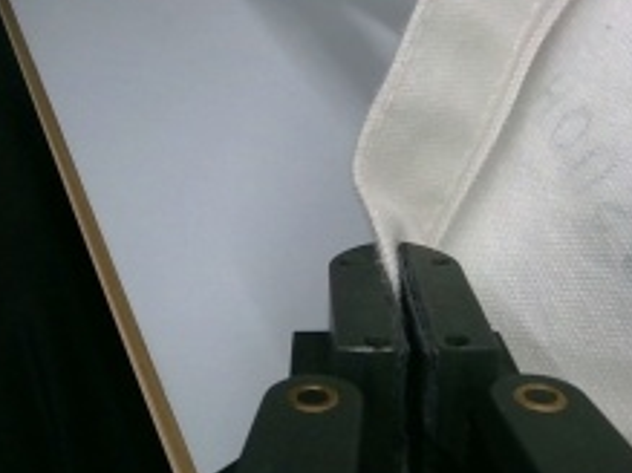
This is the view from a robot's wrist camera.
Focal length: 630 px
> Give me the depth of the spot at pixel (264,134). Give it in mm. A rough figure will do. Answer in JSON.
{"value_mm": 177}
> Is the spot at pixel (278,295) located more distant from the camera compared to the spot at pixel (93,160)? Answer in JSON.
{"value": false}
> camera-to-spot at pixel (341,59) minus camera-to-spot at pixel (425,307)? Give it in mm. A rough figure will do. Answer in JSON.
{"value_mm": 106}
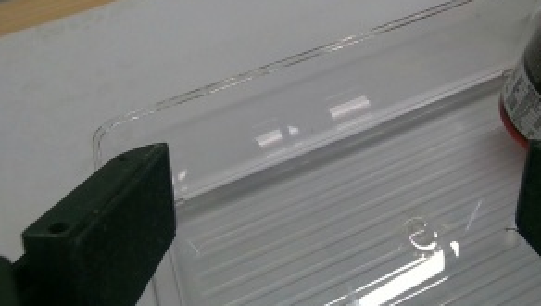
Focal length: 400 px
> Give me the depth of the spot at pixel (504,160). Give it in mm. A rough figure will do. Answer in JSON.
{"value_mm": 226}
> Is the tray at (282,128) located more distant from the camera compared to the spot at pixel (34,80)? Answer in JSON.
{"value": false}
> camera-to-spot at pixel (71,8) minus camera-to-spot at pixel (371,193)? Give it in mm. A rough figure will do. Answer in JSON.
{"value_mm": 171}
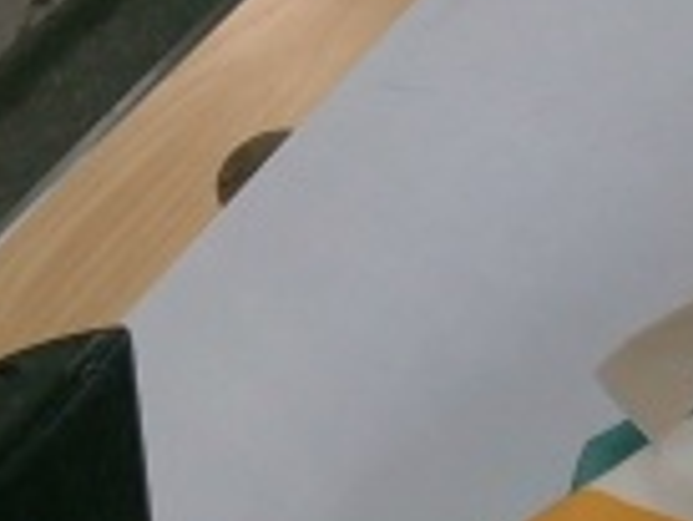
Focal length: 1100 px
> Give me the depth of the spot at pixel (594,316). Give it in mm. A rough figure will do. Answer in JSON.
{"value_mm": 374}
> Is the spot at pixel (265,442) located more distant from the camera compared to the spot at pixel (93,164)? Answer in JSON.
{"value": false}
